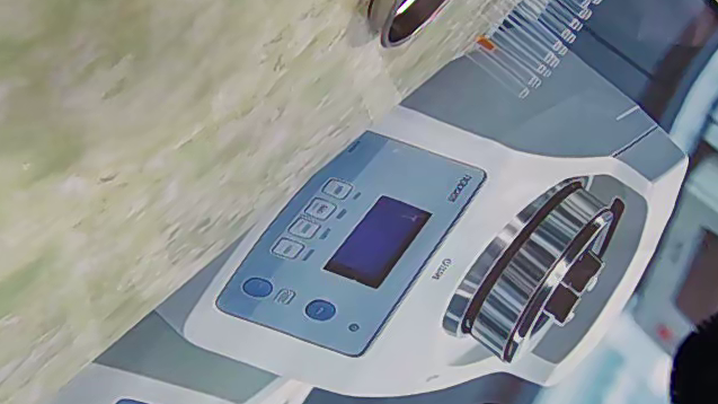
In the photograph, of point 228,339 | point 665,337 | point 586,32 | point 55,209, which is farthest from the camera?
point 586,32

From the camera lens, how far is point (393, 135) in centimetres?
80.7

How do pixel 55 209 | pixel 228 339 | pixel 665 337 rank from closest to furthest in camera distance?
pixel 55 209, pixel 228 339, pixel 665 337

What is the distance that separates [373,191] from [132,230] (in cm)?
40.8

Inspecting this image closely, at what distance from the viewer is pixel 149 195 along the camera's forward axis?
359mm

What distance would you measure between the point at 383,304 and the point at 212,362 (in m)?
0.19

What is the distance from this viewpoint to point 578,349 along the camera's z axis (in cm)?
71.3

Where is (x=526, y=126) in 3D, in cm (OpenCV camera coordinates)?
(23.6, -10.4, 88.9)

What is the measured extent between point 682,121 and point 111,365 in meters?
0.92

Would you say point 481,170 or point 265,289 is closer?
point 265,289

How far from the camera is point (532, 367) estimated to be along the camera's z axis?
68.2cm

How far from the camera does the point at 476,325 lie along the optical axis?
0.69 m

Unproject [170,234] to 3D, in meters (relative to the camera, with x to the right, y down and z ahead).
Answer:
(-0.137, 0.024, 0.443)

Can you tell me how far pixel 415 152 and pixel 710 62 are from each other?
65.3cm

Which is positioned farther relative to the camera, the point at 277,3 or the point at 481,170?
the point at 481,170

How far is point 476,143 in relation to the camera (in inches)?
33.17

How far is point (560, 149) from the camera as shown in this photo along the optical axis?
2.908 feet

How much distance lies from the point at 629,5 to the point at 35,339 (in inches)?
43.67

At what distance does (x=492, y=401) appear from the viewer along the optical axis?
2.113ft

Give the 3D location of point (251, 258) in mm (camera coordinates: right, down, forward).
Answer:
(-116, 62, 661)

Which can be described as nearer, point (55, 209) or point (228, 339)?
point (55, 209)

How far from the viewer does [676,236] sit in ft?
2.83

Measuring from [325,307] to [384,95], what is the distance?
0.24 m
